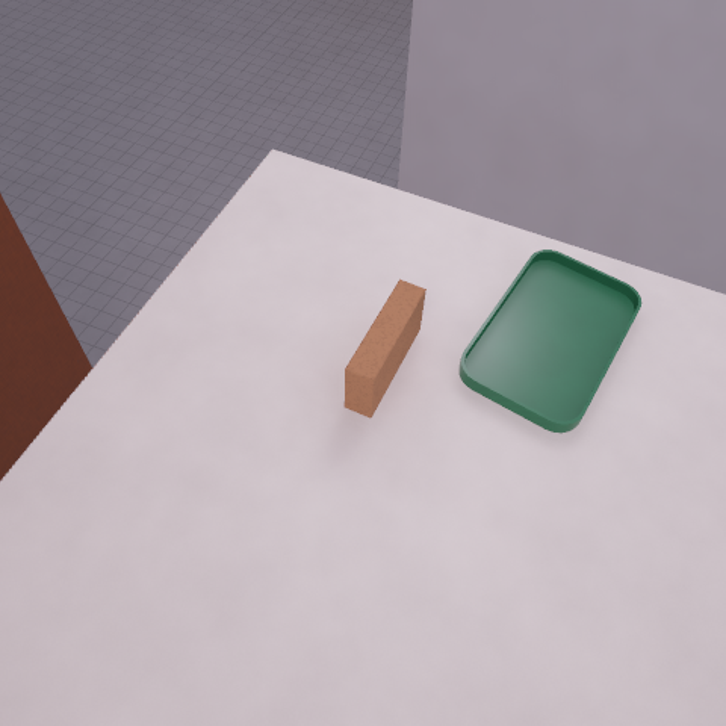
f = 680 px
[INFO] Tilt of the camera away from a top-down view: 35 deg
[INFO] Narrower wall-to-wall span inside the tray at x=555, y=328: 77 mm
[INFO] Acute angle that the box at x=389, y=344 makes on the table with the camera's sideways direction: 64 deg
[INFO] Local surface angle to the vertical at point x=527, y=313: 90 deg
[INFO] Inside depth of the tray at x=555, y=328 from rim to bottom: 8 mm
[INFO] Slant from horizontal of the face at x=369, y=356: 0 deg
